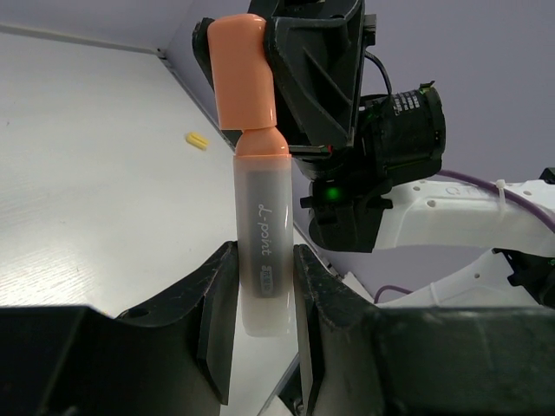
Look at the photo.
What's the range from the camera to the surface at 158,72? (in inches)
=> 30.6
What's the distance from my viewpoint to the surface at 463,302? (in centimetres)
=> 40.0
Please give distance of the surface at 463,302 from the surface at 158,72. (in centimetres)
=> 76.0
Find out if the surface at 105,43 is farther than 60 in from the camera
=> No.
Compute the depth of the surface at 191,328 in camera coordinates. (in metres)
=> 0.070
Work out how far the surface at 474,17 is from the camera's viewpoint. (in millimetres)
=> 570
